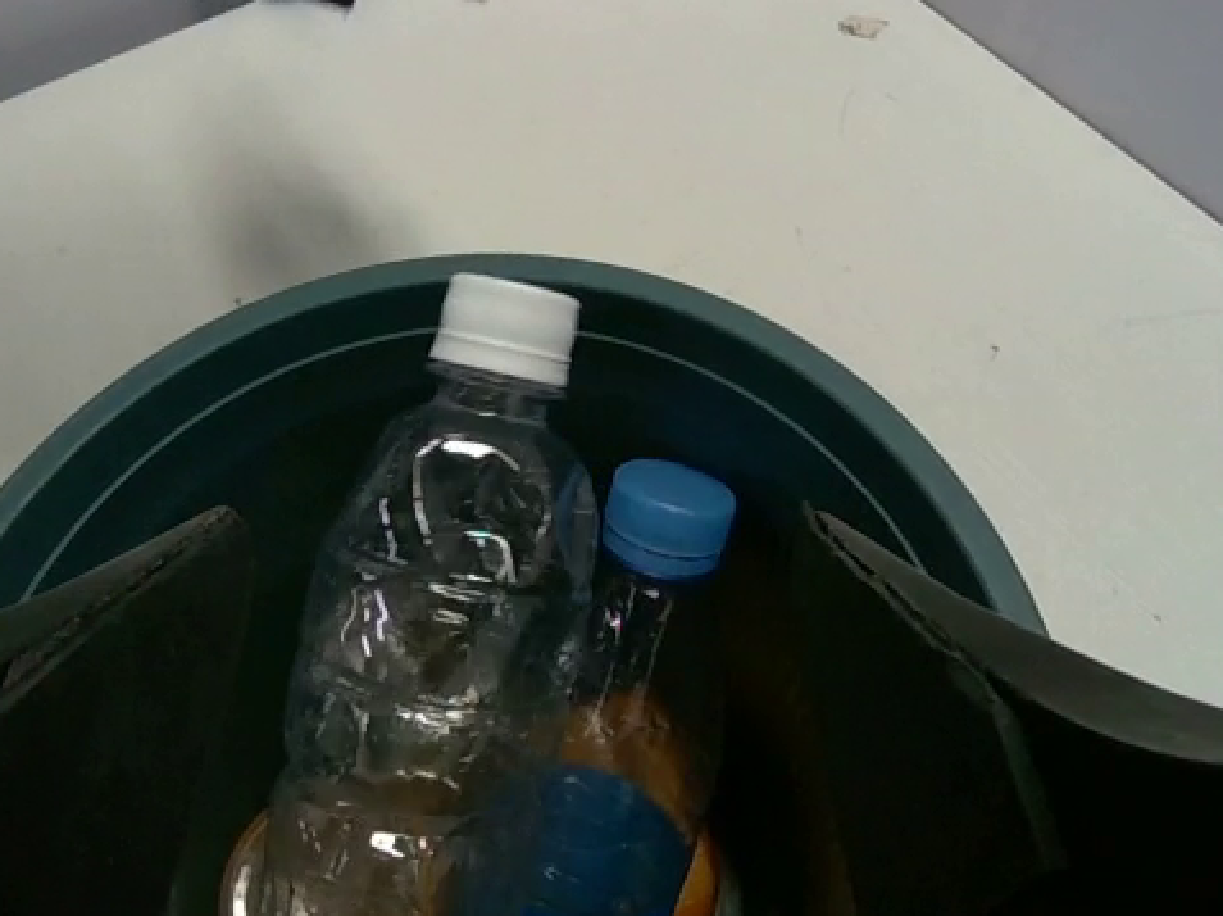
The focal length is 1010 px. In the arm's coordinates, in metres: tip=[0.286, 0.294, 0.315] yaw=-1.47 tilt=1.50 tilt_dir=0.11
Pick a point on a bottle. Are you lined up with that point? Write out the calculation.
Bottle: at (444, 617)
Where the gripper would land, going straight down: (545, 727)
Gap right in the picture ~ -0.020 m
Gap up in the picture ~ 0.016 m
Picture right, in the arm's axes = (cos(yaw), sin(yaw)) = (cos(-1.47), sin(-1.47)) = (0.101, -0.995)
Picture up, in the arm's axes = (-sin(yaw), cos(yaw)) = (0.995, 0.101)
Move = gap right * picture right + gap up * picture up = -0.020 * (0.101, -0.995) + 0.016 * (0.995, 0.101) = (0.014, 0.022) m
Goal = tip + move = (0.286, 0.294) + (0.014, 0.022) = (0.300, 0.316) m
Distance to move = sqrt(0.014**2 + 0.022**2) = 0.026 m
Lined up (within 0.02 m)? 0.026 >= 0.02, so no
